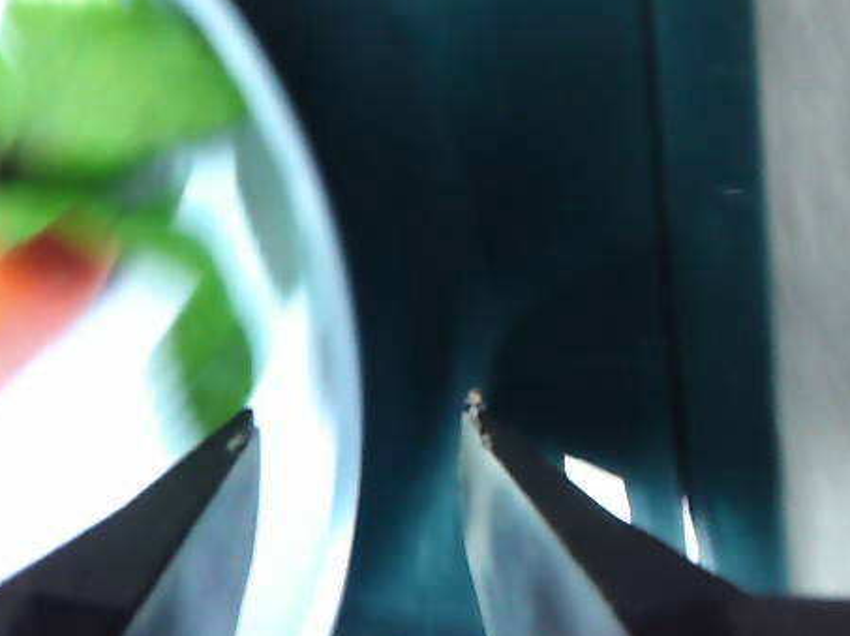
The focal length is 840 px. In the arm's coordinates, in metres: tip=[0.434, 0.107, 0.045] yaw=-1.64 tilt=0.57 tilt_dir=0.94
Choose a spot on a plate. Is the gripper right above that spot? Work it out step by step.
Plate: at (312, 385)
Spot straight below the gripper: (433, 433)
Offset right in the picture: about -0.020 m
Offset up in the picture: about 0.008 m
Picture right, in the arm's axes = (cos(yaw), sin(yaw)) = (cos(-1.64), sin(-1.64)) = (-0.069, -0.998)
Picture up, in the arm's axes = (-sin(yaw), cos(yaw)) = (0.998, -0.069)
Move = offset right * picture right + offset up * picture up = -0.020 * (-0.069, -0.998) + 0.008 * (0.998, -0.069) = (0.009, 0.019) m
Goal = tip + move = (0.434, 0.107) + (0.009, 0.019) = (0.443, 0.126) m
Length of the move = sqrt(0.009^2 + 0.019^2) = 0.021 m
Lined up (within 0.02 m)? 0.021 >= 0.02, so no
